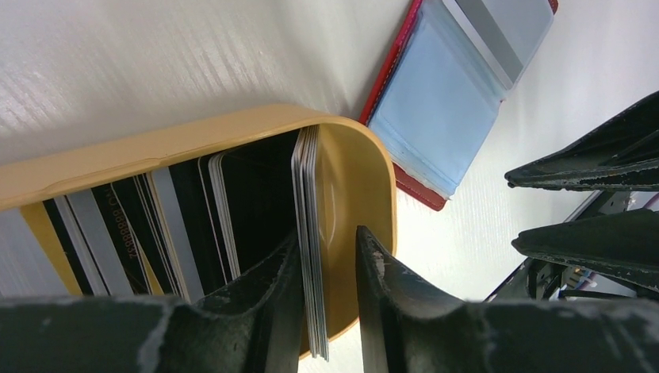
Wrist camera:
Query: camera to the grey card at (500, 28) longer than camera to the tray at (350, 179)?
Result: yes
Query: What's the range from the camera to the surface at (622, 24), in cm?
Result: The depth is 28.9 centimetres.
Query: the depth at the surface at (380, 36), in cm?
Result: It's about 16.5 centimetres away.
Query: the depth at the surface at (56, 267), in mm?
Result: The camera is 99 millimetres from the surface at (56, 267).
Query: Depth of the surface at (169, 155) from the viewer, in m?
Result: Estimated at 0.094 metres.
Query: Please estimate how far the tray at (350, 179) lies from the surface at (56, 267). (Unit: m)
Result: About 0.108 metres.
